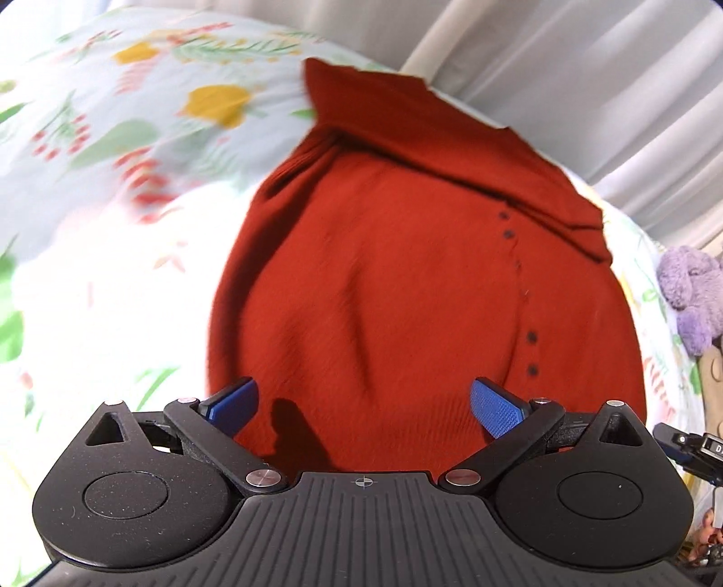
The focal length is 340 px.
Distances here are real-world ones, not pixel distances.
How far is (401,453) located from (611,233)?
53.4cm

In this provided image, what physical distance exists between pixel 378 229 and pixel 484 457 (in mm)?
189

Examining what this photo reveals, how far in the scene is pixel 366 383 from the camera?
17.7cm

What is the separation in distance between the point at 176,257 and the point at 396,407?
0.494 feet

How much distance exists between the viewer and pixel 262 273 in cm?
18.6

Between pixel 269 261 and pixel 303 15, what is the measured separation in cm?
45.1

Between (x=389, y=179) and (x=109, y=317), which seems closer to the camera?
(x=109, y=317)

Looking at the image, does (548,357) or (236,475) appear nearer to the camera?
(236,475)

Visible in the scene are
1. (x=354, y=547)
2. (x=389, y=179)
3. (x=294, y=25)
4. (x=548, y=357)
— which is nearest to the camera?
(x=354, y=547)

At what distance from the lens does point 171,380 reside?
0.143 meters

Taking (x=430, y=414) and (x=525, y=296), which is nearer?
(x=430, y=414)

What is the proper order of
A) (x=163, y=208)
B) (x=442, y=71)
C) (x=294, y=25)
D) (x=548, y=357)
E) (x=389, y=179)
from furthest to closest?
1. (x=442, y=71)
2. (x=294, y=25)
3. (x=389, y=179)
4. (x=548, y=357)
5. (x=163, y=208)

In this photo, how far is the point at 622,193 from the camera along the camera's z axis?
55.3 centimetres

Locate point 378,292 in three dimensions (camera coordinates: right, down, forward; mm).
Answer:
(9, -4, 209)

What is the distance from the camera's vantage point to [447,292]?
0.231 m

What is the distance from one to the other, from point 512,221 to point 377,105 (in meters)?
0.182

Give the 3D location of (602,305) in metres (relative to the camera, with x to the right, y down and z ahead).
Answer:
(0.259, 0.007, 0.305)

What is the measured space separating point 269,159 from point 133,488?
24.3 centimetres

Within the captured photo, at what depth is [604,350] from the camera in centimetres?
27.6

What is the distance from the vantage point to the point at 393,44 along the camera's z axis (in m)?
0.416

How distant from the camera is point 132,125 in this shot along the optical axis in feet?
0.669

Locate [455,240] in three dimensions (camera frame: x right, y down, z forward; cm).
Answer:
(7.3, -4.6, 26.2)

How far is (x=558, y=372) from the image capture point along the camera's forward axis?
0.232 metres
